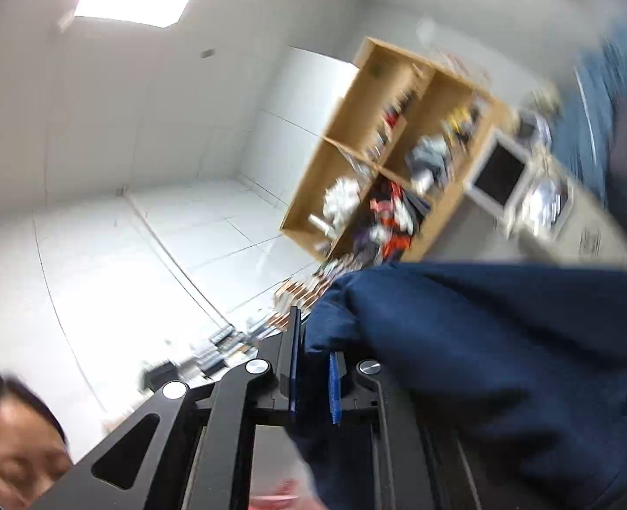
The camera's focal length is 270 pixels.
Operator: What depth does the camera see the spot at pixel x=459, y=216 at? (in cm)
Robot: 128.5 centimetres.
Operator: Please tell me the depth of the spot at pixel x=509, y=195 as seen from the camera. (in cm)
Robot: 88.6 centimetres.
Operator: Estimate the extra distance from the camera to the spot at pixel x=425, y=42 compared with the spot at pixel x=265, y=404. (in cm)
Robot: 149.7 centimetres.
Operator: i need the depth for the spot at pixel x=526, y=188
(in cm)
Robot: 83.0 centimetres.
